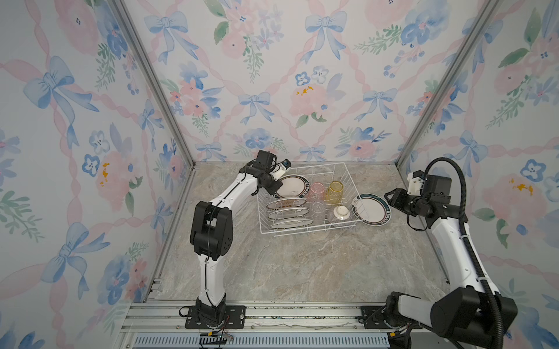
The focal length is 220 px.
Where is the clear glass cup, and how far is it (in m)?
(270, 247), 0.921 m
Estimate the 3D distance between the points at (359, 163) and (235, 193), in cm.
88.7
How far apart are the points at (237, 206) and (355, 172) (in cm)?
79.6
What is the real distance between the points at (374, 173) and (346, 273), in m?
0.59
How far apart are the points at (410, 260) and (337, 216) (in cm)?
33.7
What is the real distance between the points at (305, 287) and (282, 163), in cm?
48.2
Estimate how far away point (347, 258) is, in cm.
89.1
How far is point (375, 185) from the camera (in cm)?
113.7
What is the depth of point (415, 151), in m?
1.13
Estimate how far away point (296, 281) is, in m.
0.83
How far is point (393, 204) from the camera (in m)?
0.71
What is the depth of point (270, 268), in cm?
86.7
